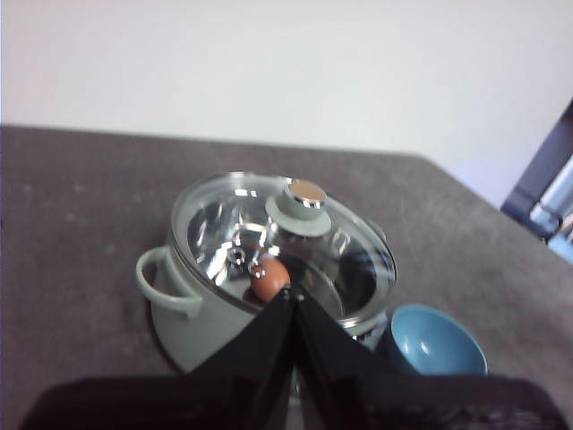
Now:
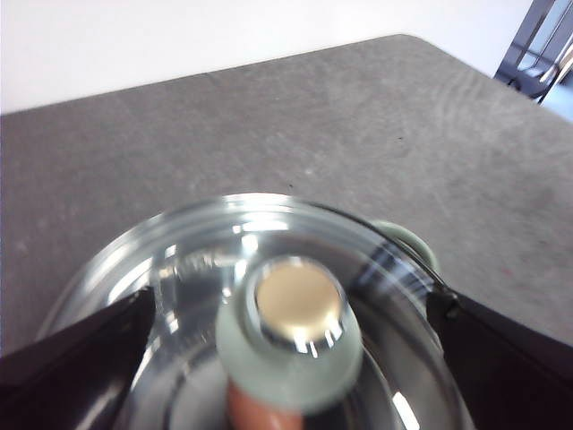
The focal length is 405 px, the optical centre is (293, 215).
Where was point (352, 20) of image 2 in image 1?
[379, 134]
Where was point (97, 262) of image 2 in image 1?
[207, 180]
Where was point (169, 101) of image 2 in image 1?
[241, 152]
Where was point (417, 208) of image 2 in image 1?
[396, 250]
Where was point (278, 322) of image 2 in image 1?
[299, 196]
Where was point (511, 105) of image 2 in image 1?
[489, 215]
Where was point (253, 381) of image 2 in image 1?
[277, 223]
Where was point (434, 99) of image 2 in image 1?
[429, 197]
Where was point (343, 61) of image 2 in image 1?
[367, 159]
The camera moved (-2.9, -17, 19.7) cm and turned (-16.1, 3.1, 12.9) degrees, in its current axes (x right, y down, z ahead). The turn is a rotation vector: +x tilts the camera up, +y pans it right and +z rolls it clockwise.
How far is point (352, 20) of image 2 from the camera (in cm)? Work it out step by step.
Same point in image 1: (379, 134)
Lens distortion: small
Corrected for the turn = (379, 134) rotated by (16.1, -3.1, -12.9) degrees = (329, -10)
Disparity in y = -10 - 20 = -30 px
Pixels from centre = -10 - 215 = -225 px
Depth = (focal length × move down - pixels from centre × move ahead) / disparity = (405 × (-17) - (-225) × 19.7) / (-30) = (-6885 - (-4432.5)) / (-30) = -2452.5 / (-30) = 81.8 cm
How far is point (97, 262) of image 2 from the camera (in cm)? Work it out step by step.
Same point in image 1: (207, 180)
Lens distortion: small
Corrected for the turn = (207, 180) rotated by (16.1, -3.1, -12.9) degrees = (158, 84)
Disparity in y = 84 - 262 = -178 px
Pixels from centre = 84 - 215 = -131 px
Depth = (focal length × move down - pixels from centre × move ahead) / disparity = (405 × (-17) - (-131) × 19.7) / (-178) = (-6885 - (-2580.7)) / (-178) = -4304.3 / (-178) = 24.2 cm
